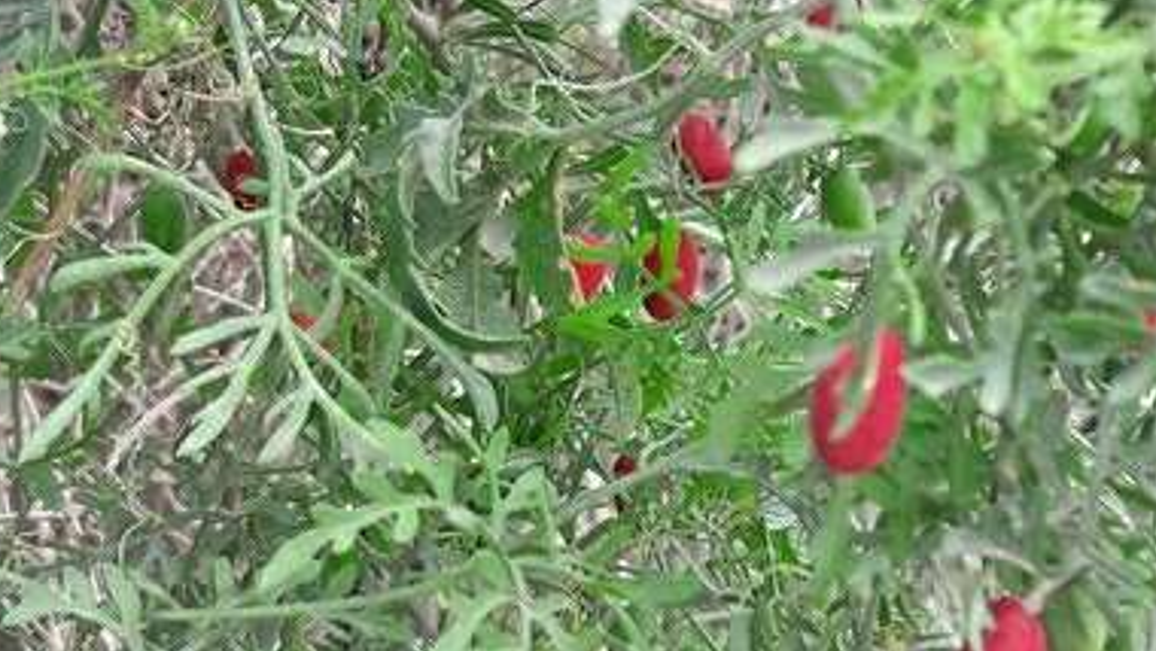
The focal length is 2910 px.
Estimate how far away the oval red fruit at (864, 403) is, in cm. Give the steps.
Opposite edges: (872, 333), (871, 472)
Physical size ~ 3.2 cm
Apparent size = sqrt((872 - 871)**2 + (472 - 333)**2) = 139 px
Distance from the camera = focal length * physical size / apparent size = 2910 * 3.2 / 139 = 67.0 cm
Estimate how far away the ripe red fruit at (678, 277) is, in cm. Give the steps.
Opposite edges: (673, 231), (673, 323)
Physical size ~ 3.0 cm
Apparent size = 323 - 231 = 92 px
Distance from the camera = focal length * physical size / apparent size = 2910 * 3.0 / 92 = 94.9 cm
